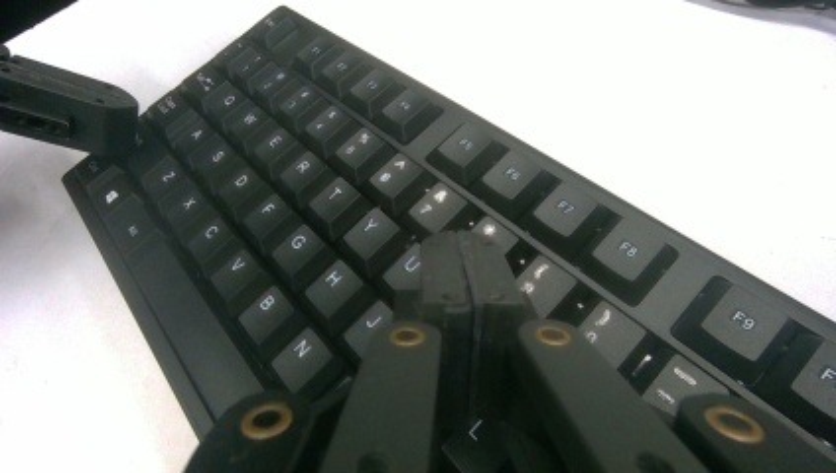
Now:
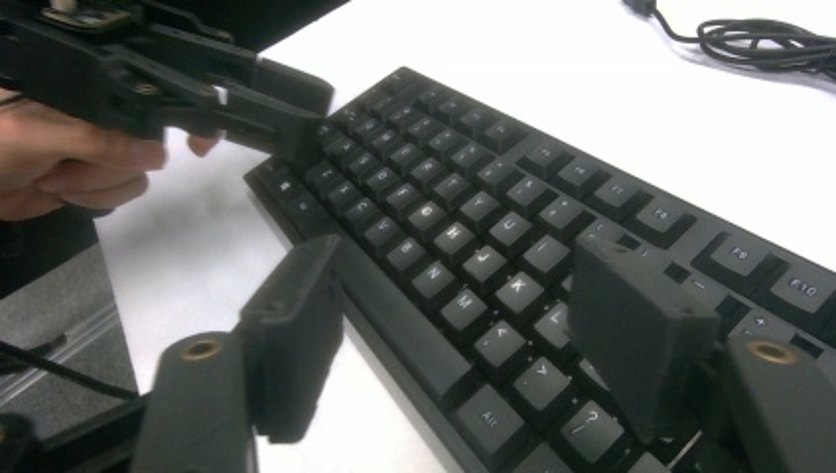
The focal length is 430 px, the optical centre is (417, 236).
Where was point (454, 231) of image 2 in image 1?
[334, 276]
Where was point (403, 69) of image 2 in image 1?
[280, 11]
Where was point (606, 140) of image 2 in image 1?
[552, 112]
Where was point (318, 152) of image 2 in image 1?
[160, 142]
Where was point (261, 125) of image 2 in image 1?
moved
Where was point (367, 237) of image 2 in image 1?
[215, 284]
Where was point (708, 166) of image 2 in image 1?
[686, 151]
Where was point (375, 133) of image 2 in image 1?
[237, 111]
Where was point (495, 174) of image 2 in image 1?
[395, 179]
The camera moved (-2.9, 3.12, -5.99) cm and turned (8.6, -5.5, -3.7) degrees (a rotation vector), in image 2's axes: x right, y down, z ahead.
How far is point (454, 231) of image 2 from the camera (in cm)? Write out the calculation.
Same point in image 1: (334, 276)
Lens distortion: small
Without the rotation = (334, 276) rotated by (-8.6, 5.5, 3.7) degrees = (370, 337)
Parallax in y = 337 - 231 = 106 px
Pixels from centre = 337 - 236 = 101 px
Depth = (focal length * move down - pixels from centre * move ahead) / parallax = (430 * 3.12 - 101 * (-5.99)) / 106 = (1341.6 - (-604.99)) / 106 = 1946.59 / 106 = 18.4 cm
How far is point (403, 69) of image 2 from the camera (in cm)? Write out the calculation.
Same point in image 1: (280, 11)
Lens distortion: small
Without the rotation = (280, 11) rotated by (-8.6, 5.5, 3.7) degrees = (343, 86)
Parallax in x = 343 - 403 = -60 px
Pixels from centre = 343 - 417 = -74 px
Depth = (focal length * move right - pixels from centre * move ahead) / parallax = (430 * (-2.9) - (-74) * (-5.99)) / (-60) = (-1247 - 443.26) / (-60) = -1690.26 / (-60) = 28.2 cm
